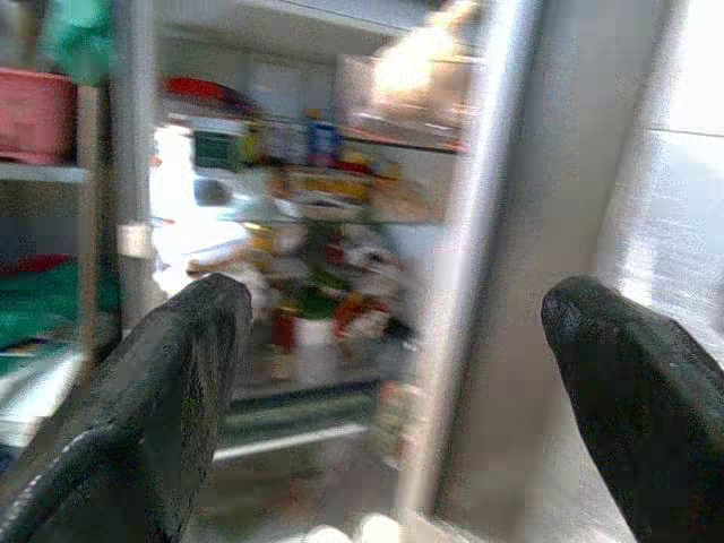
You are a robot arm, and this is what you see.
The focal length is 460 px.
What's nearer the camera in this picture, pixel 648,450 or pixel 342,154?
pixel 648,450
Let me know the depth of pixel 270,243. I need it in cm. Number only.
86.3
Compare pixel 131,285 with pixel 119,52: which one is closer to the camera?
pixel 119,52
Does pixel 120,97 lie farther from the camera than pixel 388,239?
No.
